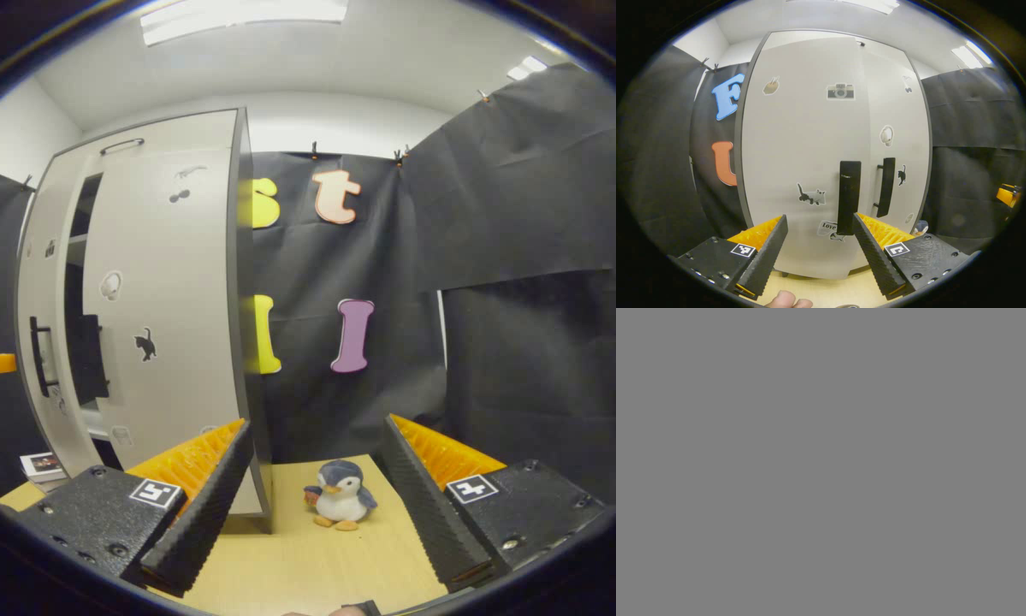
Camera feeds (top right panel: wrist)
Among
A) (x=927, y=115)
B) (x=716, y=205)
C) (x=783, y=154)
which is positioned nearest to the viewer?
(x=783, y=154)

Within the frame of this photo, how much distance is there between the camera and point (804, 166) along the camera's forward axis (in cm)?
22.3

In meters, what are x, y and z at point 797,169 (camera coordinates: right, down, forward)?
(-0.039, 0.029, 0.223)

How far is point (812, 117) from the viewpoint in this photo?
8.78 inches

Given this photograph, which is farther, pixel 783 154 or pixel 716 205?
pixel 716 205

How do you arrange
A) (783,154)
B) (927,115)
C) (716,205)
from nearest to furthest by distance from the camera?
(783,154) < (927,115) < (716,205)

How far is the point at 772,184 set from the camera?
22.0cm

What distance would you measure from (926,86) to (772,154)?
135.5 centimetres

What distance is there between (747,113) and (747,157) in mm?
90

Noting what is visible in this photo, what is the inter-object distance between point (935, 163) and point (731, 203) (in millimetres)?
1490

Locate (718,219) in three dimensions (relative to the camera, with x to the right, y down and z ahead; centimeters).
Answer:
(-71.4, 50.6, 64.2)

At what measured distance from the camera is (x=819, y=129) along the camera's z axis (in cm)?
22.4

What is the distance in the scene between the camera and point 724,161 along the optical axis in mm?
661

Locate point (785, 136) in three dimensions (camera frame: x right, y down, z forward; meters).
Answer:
(-0.060, -0.033, 0.221)

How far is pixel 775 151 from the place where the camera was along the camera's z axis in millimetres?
220

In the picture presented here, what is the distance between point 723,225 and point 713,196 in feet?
0.879

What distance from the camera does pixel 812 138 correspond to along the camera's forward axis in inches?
8.80

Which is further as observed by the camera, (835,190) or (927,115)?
(927,115)

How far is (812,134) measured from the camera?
0.223 m

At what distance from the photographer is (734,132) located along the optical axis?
67.2cm

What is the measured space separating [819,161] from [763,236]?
16.0 centimetres

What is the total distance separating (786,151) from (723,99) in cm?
79.4

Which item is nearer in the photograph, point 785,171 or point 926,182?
point 785,171
